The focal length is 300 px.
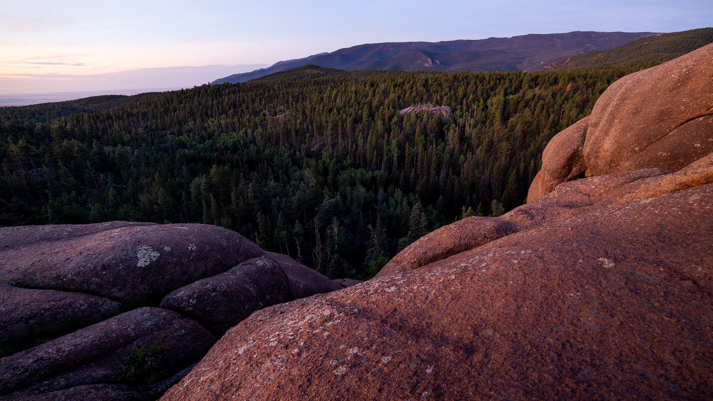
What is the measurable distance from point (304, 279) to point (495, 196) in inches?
2741

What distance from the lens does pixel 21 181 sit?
6841cm

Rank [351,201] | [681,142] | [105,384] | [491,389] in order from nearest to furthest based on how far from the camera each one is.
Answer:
[491,389] < [105,384] < [681,142] < [351,201]

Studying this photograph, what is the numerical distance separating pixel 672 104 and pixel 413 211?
36786mm

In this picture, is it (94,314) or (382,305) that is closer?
(382,305)

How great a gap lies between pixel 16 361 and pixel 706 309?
13.7 m

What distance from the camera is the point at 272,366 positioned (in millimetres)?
5406

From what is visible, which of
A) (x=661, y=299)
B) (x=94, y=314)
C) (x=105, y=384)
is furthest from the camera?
(x=94, y=314)

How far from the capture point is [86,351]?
25.4 feet

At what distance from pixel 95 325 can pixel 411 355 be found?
30.1 ft

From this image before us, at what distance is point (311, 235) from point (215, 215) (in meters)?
18.4

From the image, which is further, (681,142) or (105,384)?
(681,142)

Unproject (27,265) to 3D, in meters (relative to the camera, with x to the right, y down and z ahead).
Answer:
(-11.10, 2.20, 10.22)

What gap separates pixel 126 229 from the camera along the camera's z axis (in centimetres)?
1277

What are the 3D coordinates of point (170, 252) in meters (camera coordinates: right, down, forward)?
(-7.14, 2.02, 11.63)

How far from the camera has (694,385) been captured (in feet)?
11.4

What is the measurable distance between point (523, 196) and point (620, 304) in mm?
79790

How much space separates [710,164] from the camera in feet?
25.2

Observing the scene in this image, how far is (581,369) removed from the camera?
157 inches

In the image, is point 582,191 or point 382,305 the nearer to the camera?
point 382,305

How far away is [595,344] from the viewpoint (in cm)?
428

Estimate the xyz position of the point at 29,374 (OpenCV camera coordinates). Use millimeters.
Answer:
(-7634, 4080, 7002)

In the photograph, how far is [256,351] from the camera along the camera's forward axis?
6033 mm
